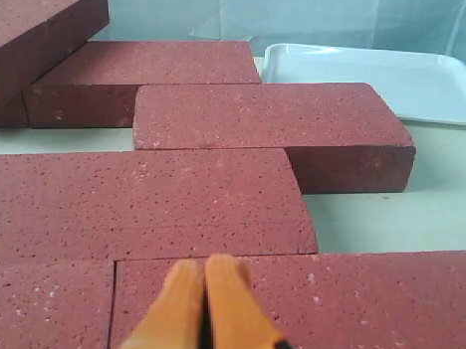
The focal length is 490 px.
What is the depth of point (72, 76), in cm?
49.4
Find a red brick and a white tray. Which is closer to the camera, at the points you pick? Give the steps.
Red brick: at (90, 90), depth: about 48.4 cm
White tray: at (426, 87), depth: about 61.9 cm
Depths: 48.4 < 61.9
Answer: red brick
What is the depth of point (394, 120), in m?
0.441
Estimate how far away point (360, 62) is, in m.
0.678
